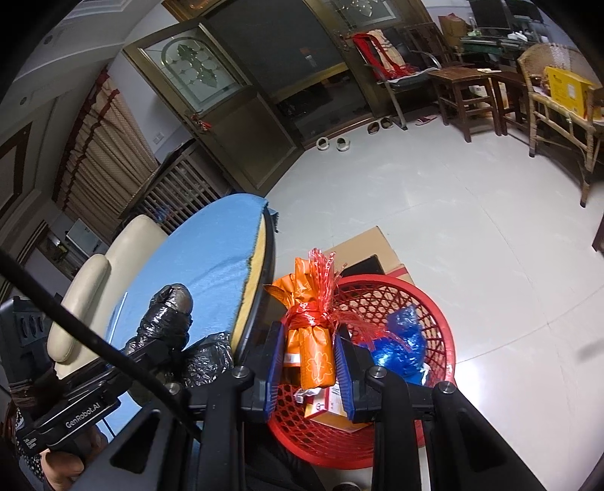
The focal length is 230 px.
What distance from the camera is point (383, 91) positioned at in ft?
5.944

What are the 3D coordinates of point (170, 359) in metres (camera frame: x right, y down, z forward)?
(-0.120, 0.082, 0.169)

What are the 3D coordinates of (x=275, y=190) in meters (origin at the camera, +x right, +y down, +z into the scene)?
(-0.285, -0.724, 2.132)

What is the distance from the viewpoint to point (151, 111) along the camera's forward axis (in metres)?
1.830

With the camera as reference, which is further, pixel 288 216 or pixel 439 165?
pixel 288 216

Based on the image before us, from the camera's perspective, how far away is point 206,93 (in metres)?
1.484

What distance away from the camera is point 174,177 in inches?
75.91

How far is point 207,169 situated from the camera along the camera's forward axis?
1989 millimetres

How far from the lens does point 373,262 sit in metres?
0.475

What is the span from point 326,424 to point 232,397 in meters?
0.276

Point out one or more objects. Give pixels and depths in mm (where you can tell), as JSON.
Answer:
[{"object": "small carton", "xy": [324, 408]}, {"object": "flat cardboard box", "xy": [369, 249], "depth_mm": 504}, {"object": "red basket", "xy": [437, 321], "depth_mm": 222}, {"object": "cream chair", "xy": [94, 276]}, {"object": "blue bag", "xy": [396, 344], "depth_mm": 257}]

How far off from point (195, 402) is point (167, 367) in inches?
5.55

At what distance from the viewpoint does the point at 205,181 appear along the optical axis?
6.598ft

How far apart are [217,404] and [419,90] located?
279.3 centimetres

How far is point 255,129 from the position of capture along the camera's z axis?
1935 mm

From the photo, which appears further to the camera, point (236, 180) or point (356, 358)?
point (236, 180)

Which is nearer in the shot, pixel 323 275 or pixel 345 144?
pixel 323 275

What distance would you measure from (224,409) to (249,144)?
89.82 inches
